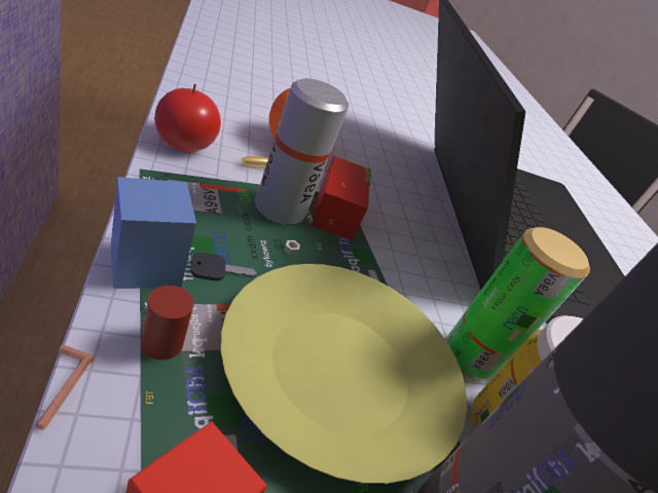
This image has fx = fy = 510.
Please estimate how far the can at (300,150) lies from the laptop at (489,168). (Unit: cm) Return JSON. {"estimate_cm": 17.3}
Seen from the camera, which is farther off, point (413,311) or point (220,191)? Return JSON. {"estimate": "point (220,191)"}
Which of the two, the hex key at (67,385) or the can at (300,150), is further from the camera? Return JSON. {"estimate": "can"}
Give the 3D distance separating the hex key at (67,385) and point (220,191). (Unit: cm) Return JSON. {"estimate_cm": 25.2}
does point (384,47) sit closer to the lens than point (403,348) does
Return JSON. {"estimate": false}
Need the farther of point (83,281) and the laptop at (489,168) from the camera. Return JSON. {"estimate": "point (83,281)"}
